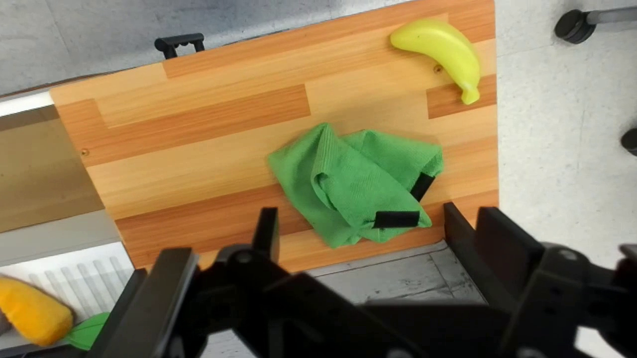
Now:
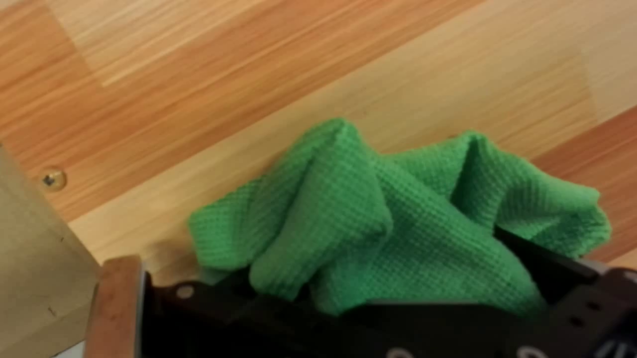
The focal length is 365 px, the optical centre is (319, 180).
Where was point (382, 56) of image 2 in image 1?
[211, 136]
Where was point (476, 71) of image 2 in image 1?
[245, 148]
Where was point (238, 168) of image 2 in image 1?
[154, 160]
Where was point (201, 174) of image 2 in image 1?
[140, 159]
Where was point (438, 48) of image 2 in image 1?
[232, 138]
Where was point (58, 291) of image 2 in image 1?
[72, 185]
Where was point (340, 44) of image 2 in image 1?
[196, 129]
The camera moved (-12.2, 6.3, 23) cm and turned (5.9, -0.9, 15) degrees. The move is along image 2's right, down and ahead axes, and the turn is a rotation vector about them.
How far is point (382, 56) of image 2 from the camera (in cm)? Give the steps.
In image 1: (211, 136)
Lens distortion: small
Without the rotation = (211, 136) rotated by (-5.9, 0.9, -15) degrees = (215, 202)
Parallax in x = 215 − 382 = -167 px
Pixels from centre = 215 − 319 = -104 px
Depth = (focal length × move right − pixels from centre × move ahead) ÷ parallax = (365 × (-12.2) − (-104) × 23) ÷ (-167) = (-4453 − (-2392)) ÷ (-167) = -2061 ÷ (-167) = 12.3 cm
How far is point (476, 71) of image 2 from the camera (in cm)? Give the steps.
In image 1: (245, 148)
Lens distortion: small
Without the rotation = (245, 148) rotated by (-5.9, 0.9, -15) degrees = (250, 205)
Parallax in x = 250 − 476 = -226 px
Pixels from centre = 250 − 319 = -69 px
Depth = (focal length × move right − pixels from centre × move ahead) ÷ parallax = (365 × (-12.2) − (-69) × 23) ÷ (-226) = (-4453 − (-1587)) ÷ (-226) = -2866 ÷ (-226) = 12.7 cm
